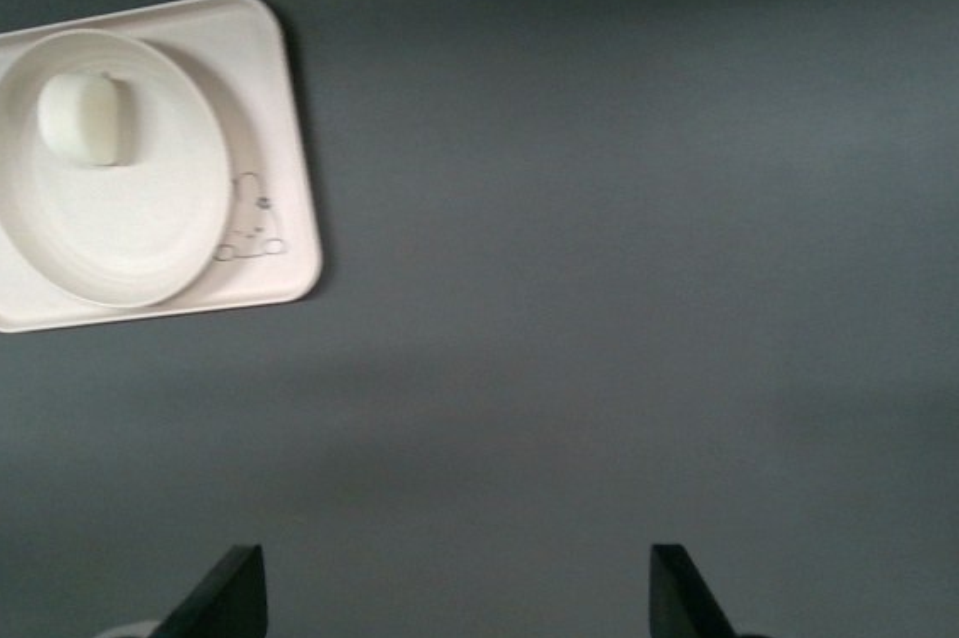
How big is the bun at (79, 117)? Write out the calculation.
True size ≈ 6.2 cm
Opposite edges: (79, 73), (79, 163)
Size in pixels = 163 - 73 = 90 px
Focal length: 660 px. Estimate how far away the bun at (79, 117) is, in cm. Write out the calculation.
Distance from the camera = focal length × true size / size in pixels = 660 × 6.2 / 90 = 45.5 cm
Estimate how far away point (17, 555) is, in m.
0.60
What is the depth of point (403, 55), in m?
0.46
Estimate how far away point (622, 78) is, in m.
0.45
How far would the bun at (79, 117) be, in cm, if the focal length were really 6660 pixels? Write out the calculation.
Distance from the camera = focal length × true size / size in pixels = 6660 × 6.2 / 90 = 458.8 cm
